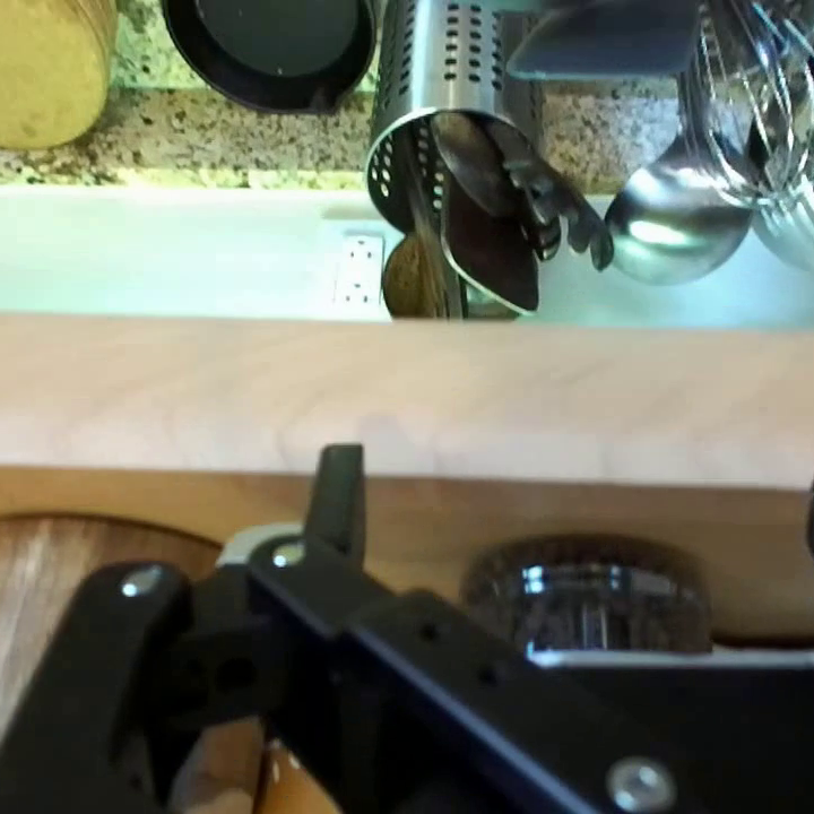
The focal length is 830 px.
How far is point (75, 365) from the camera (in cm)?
19.0
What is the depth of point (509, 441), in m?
0.179
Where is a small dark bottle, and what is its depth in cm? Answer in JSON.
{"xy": [586, 594], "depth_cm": 20.1}
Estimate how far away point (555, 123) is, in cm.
67.2
